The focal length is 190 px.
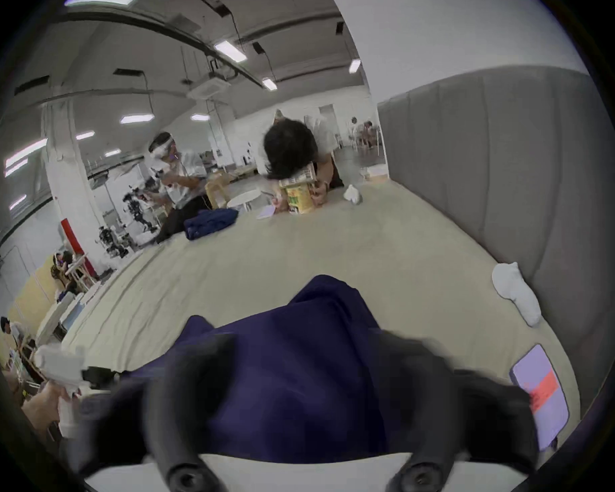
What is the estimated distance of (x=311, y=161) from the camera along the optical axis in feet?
2.324

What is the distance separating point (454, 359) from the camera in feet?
0.570

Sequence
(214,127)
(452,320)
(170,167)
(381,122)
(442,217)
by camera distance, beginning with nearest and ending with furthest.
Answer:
(452,320) < (442,217) < (381,122) < (170,167) < (214,127)

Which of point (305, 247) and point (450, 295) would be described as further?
point (305, 247)

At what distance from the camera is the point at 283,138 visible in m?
0.658

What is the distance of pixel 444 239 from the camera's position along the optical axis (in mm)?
375

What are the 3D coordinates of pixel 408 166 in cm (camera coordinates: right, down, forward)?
(37.6, -29.6, 61.2)

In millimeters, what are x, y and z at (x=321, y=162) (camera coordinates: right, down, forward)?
(68, -403, 865)

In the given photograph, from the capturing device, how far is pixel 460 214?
0.376m

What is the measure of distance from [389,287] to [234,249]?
49.9 cm

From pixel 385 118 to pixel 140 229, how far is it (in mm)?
4746

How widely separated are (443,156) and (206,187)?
1494 millimetres

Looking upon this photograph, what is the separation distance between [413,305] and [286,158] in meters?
0.639

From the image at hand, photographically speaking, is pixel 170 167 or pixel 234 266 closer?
pixel 234 266

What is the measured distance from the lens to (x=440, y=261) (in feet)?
1.078

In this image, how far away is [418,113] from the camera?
0.407m

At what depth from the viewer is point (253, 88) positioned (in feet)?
21.914

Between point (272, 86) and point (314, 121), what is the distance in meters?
7.797

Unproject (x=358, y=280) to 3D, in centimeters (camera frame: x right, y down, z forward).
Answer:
(9.7, 6.6, 35.4)

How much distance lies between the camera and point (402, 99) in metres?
0.455

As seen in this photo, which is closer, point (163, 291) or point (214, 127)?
point (163, 291)

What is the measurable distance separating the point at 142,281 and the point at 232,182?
809.3 cm

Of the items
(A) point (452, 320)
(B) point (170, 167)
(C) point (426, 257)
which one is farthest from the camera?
(B) point (170, 167)
